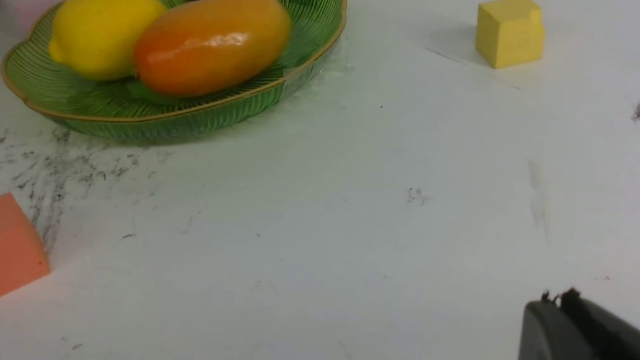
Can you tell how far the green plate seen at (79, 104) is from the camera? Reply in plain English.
The camera is separated from the green plate seen at (79, 104) by 41.3 cm.
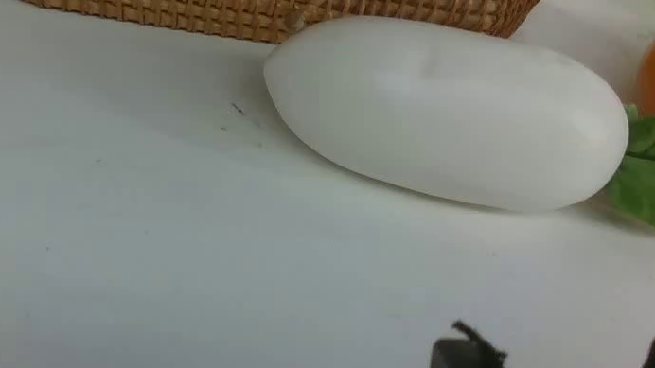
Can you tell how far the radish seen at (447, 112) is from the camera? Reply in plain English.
The camera is separated from the radish seen at (447, 112) by 28.1 cm.
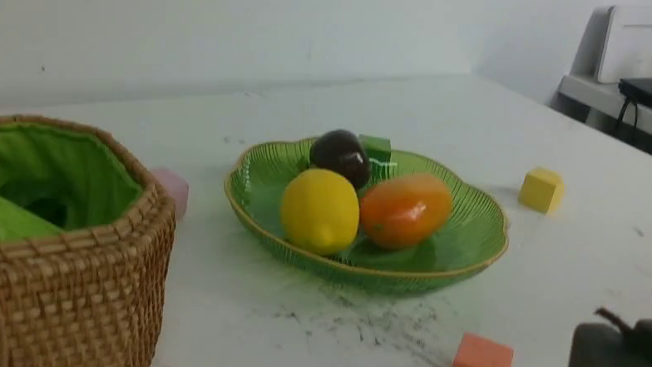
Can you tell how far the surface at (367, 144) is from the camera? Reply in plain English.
The camera is separated from the surface at (367, 144) by 72.0 cm.
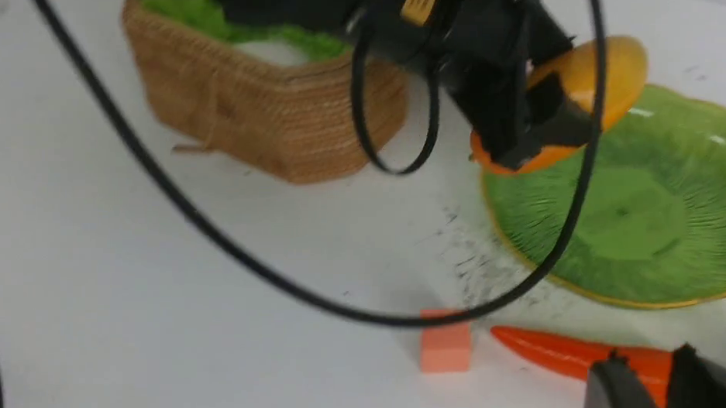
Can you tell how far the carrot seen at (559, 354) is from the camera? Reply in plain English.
The camera is separated from the carrot seen at (559, 354) by 50.6 cm.
